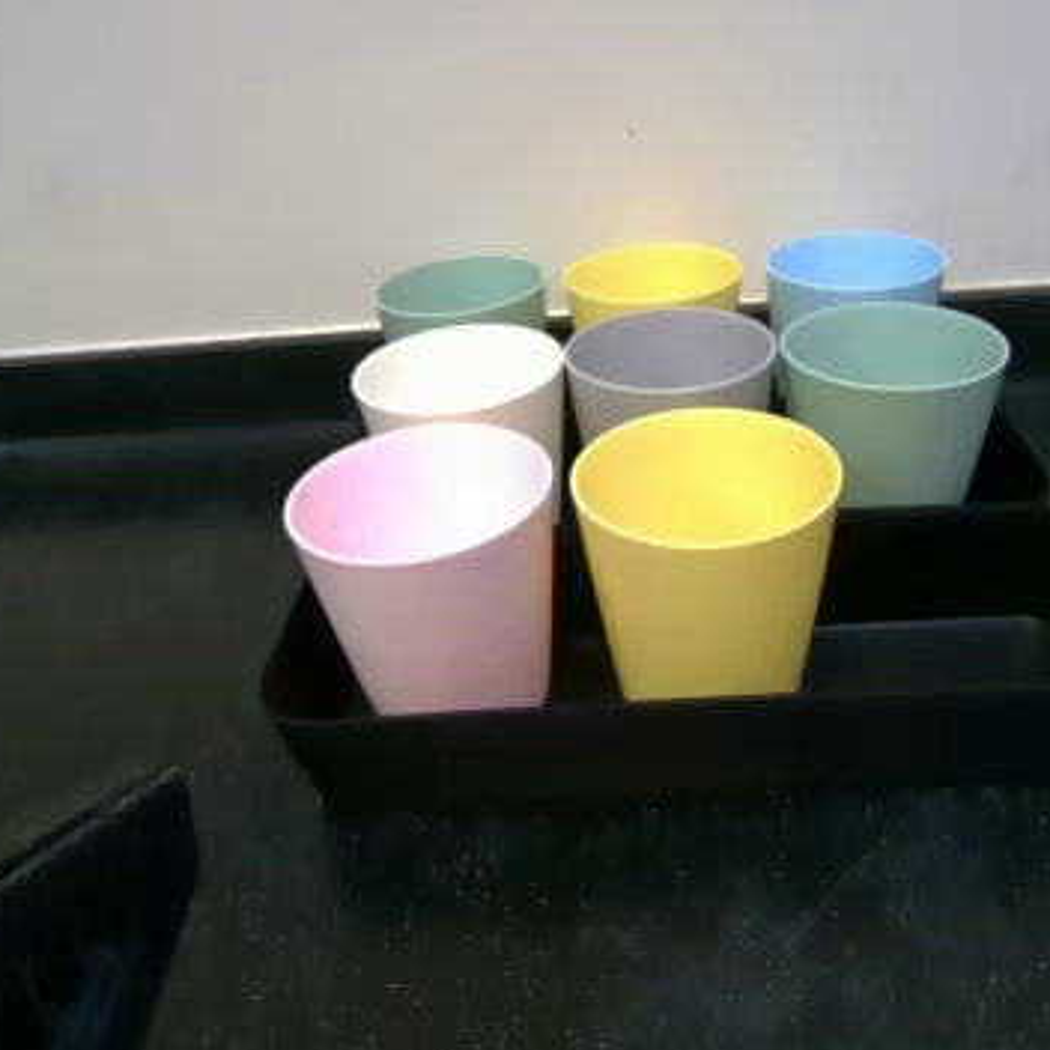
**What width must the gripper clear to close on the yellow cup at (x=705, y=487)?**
Approximately 6.2 centimeters.

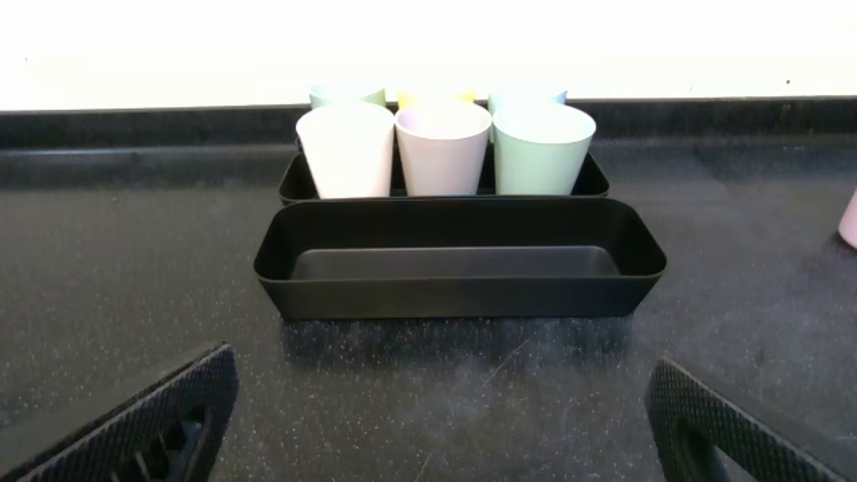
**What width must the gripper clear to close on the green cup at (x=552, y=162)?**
Approximately 6.6 centimeters.

